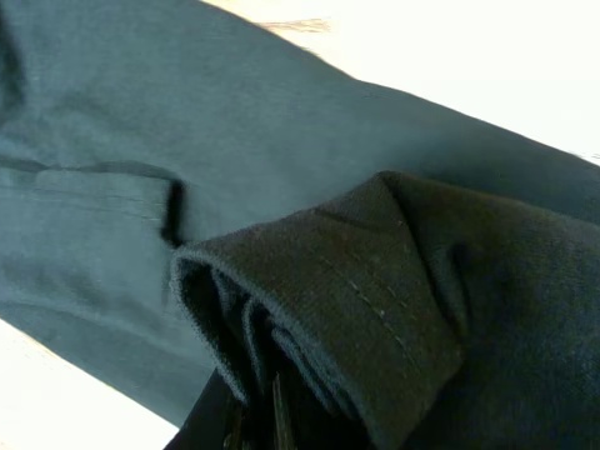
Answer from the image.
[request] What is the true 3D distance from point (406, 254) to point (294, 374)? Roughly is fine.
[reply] Straight line: 5 centimetres.
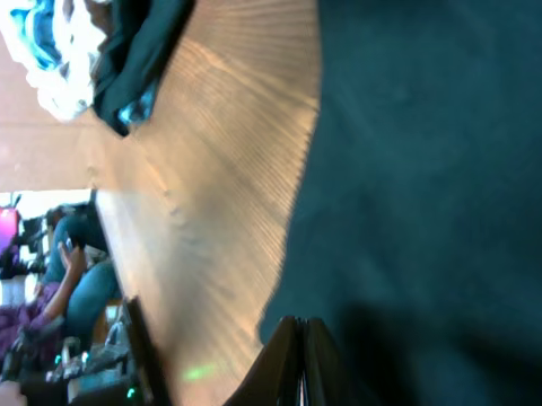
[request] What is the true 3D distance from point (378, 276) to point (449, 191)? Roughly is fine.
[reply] Straight line: 5 centimetres.
